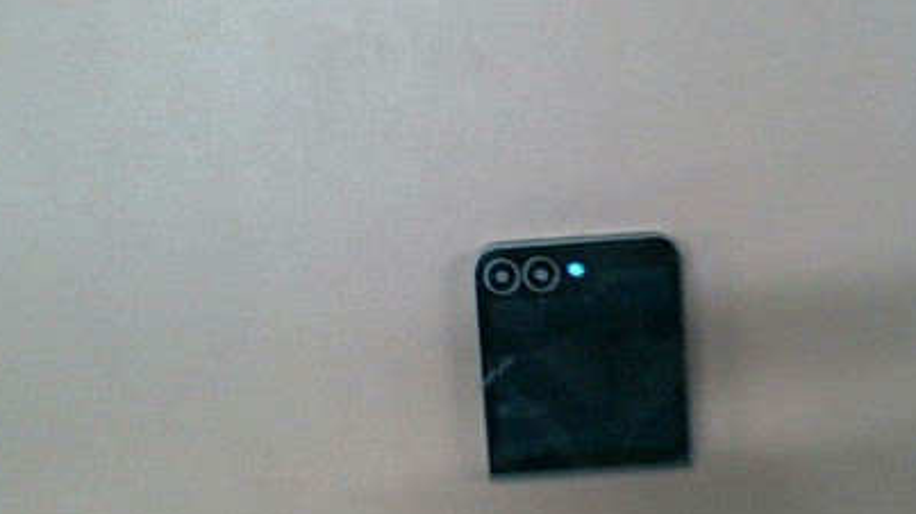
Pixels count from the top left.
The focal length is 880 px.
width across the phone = 2.8 inches
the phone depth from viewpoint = 12.1 inches
